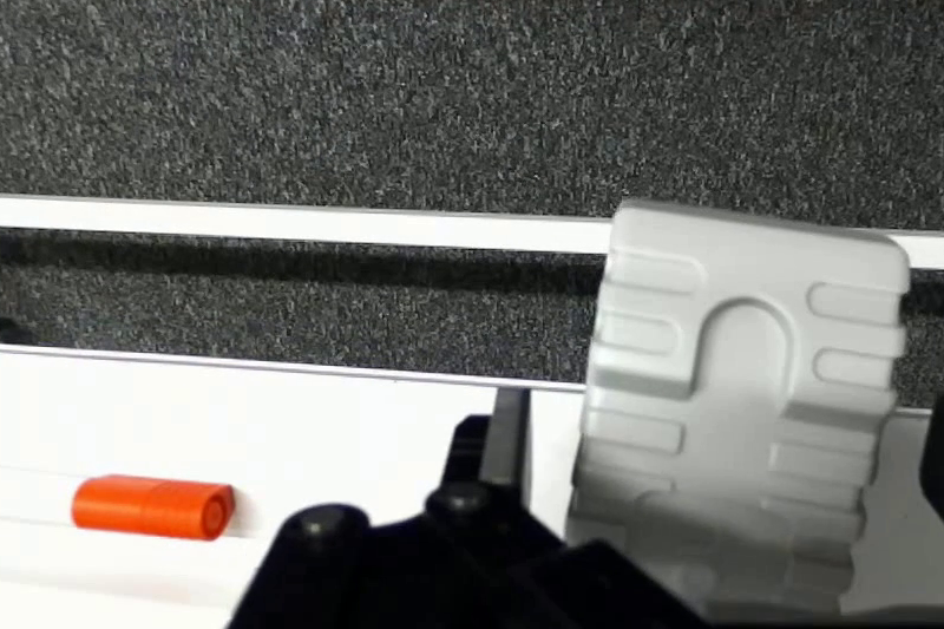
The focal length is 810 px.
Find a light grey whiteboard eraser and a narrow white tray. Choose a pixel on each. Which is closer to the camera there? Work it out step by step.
Light grey whiteboard eraser: at (746, 361), depth ≈ 15.0 cm
Narrow white tray: at (380, 432), depth ≈ 23.7 cm
Comparison: 15.0 < 23.7
Closer: light grey whiteboard eraser
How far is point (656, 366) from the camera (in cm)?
15.0
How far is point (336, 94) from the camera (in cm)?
85.2
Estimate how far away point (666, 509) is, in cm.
15.3
